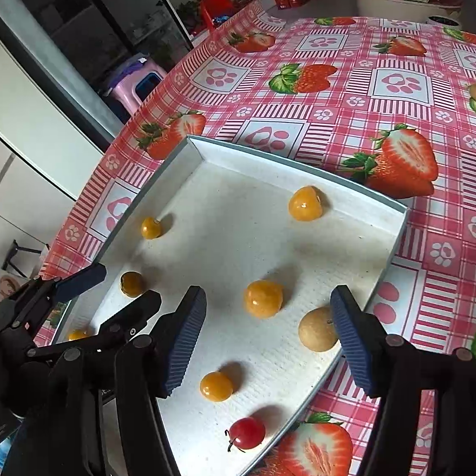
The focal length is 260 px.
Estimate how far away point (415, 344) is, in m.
0.13
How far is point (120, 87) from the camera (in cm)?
97.4
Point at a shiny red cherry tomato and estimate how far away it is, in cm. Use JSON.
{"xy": [246, 432], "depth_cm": 11.6}
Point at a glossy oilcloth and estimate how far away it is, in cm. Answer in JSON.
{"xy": [410, 80], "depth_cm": 22.8}
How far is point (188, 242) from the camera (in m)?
0.21
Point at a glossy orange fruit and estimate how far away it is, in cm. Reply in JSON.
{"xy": [263, 298], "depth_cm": 14.9}
